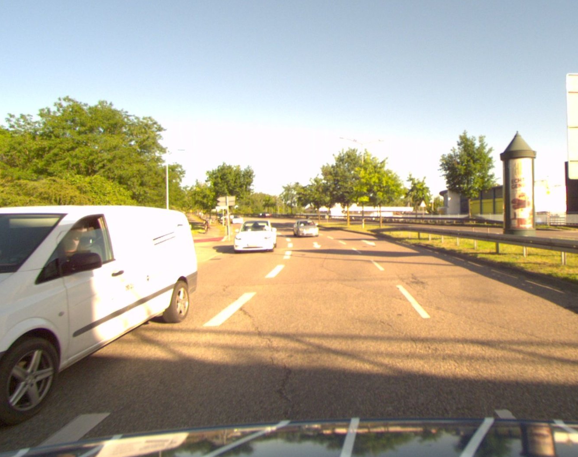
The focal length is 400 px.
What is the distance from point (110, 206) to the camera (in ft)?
127

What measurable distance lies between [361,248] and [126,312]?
1637 cm

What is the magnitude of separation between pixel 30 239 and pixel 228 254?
16.7 meters

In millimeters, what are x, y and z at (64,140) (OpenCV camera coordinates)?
(-22483, -9133, 45341)

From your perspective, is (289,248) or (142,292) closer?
(142,292)

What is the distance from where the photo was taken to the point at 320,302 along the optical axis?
8195 mm

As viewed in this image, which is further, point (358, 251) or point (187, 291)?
point (358, 251)

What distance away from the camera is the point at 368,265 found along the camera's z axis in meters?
14.0

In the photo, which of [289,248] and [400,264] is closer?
[400,264]

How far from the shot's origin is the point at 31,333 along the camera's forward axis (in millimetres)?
3844

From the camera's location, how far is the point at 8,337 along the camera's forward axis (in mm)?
3636

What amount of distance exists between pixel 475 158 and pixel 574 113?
3286 cm

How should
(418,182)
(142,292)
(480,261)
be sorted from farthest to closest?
(418,182) → (480,261) → (142,292)

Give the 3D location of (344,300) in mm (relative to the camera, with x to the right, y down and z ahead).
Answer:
(1210, 1497, 8188)

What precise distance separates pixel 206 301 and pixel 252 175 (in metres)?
38.8

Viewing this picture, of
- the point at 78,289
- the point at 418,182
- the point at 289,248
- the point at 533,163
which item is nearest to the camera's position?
the point at 78,289

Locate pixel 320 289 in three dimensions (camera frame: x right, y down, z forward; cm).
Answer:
(87, 151, 984)

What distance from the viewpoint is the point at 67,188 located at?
1484 inches

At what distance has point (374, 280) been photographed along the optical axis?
10.7 m

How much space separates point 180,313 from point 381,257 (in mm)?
11037

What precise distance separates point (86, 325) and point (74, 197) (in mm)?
34809

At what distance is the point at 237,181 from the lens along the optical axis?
49379 mm

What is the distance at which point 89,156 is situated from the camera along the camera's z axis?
4553cm
